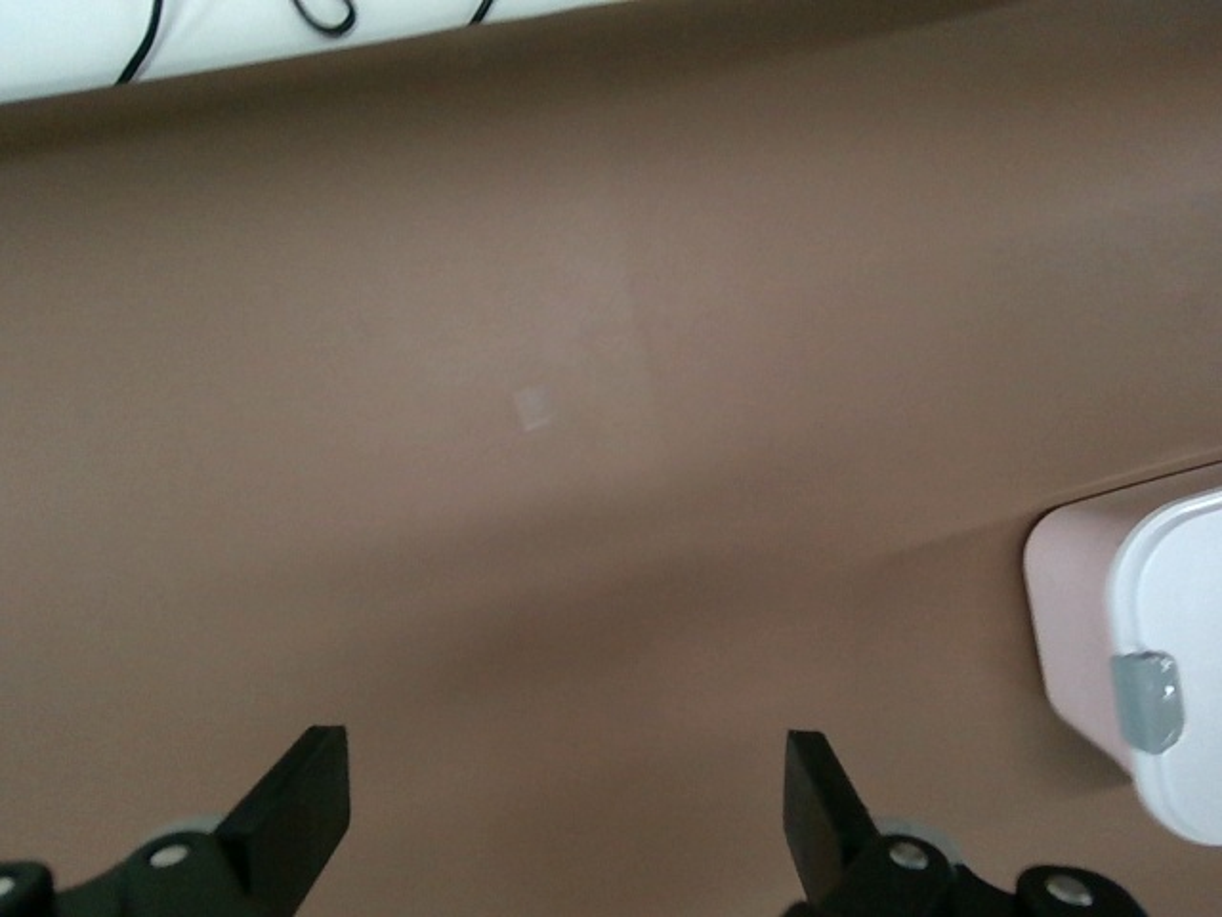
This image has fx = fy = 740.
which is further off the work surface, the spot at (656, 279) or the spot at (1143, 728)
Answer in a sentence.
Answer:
The one that's higher is the spot at (1143, 728).
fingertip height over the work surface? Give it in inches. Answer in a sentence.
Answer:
To bring its tips level with the work surface, the hand must descend 16.0in.
